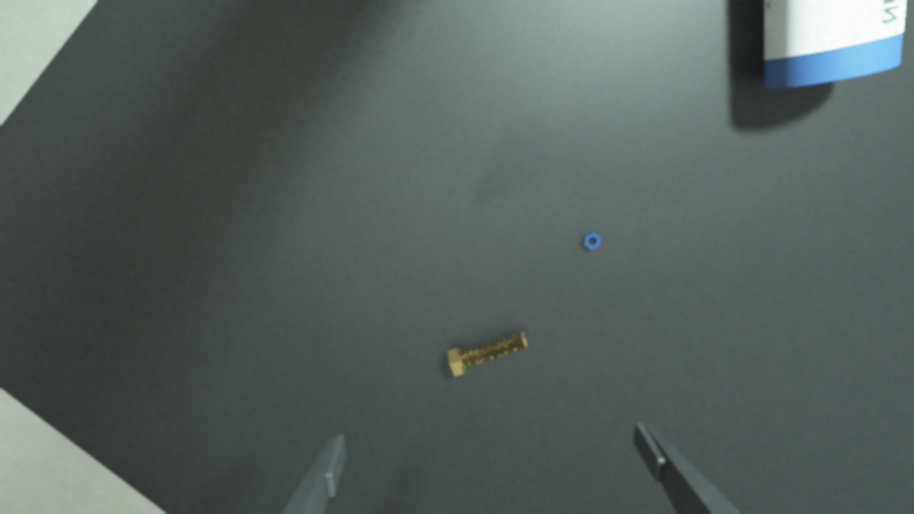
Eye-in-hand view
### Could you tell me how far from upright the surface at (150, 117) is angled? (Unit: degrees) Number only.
90

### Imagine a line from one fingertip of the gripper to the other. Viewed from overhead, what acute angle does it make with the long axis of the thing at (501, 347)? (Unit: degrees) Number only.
20

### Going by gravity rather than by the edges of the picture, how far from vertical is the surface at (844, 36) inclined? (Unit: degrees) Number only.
67

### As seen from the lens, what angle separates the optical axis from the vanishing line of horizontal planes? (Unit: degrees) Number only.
70

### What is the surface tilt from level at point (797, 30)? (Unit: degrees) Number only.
61

